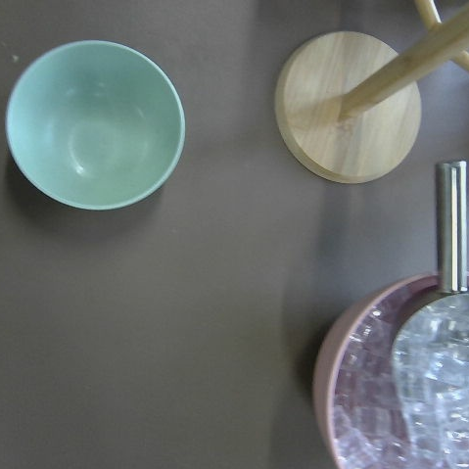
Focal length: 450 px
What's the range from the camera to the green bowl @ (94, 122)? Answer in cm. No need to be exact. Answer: 39 centimetres.
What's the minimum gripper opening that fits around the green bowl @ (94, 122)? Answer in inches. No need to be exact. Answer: 5 inches.
